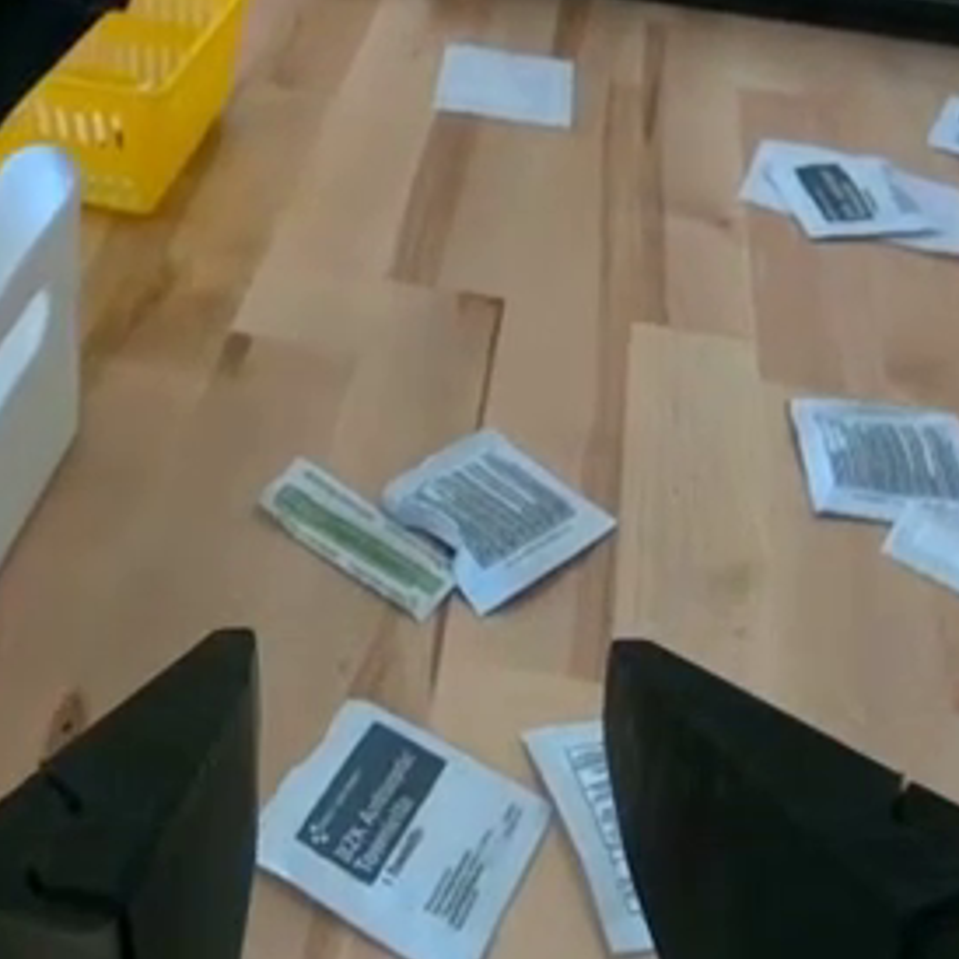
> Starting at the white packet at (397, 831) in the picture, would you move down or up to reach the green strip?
Up
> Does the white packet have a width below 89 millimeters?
Yes
